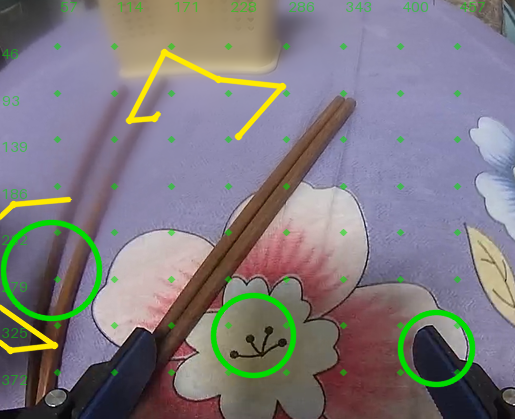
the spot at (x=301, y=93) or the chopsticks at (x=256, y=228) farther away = spot at (x=301, y=93)
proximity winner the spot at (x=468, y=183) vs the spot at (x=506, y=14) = spot at (x=468, y=183)
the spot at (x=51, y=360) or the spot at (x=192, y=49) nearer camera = spot at (x=51, y=360)
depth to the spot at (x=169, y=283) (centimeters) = 13
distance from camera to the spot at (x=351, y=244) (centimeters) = 14
